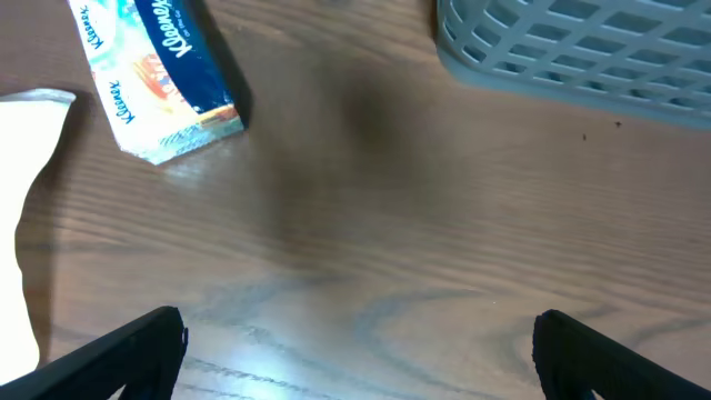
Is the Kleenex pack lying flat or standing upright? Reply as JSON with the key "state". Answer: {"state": "lying flat"}
So is the Kleenex tissue pack at (161, 72) left of the fingers, or right of them? Answer: left
The gripper tips — how far from the white paper pouch at (9, 267)? [cm] Answer: 24.9 centimetres
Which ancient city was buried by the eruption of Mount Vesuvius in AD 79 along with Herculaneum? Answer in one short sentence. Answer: Pompeii was buried along with Herculaneum.
Along the tool's pointing axis, how far past the tip is the Kleenex tissue pack at (161, 72)? [cm] Answer: 16.8 centimetres
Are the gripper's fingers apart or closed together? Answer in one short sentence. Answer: The gripper is open, with its two fingers well apart.
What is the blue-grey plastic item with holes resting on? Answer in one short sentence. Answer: It is resting on a brown wood-grain surface.
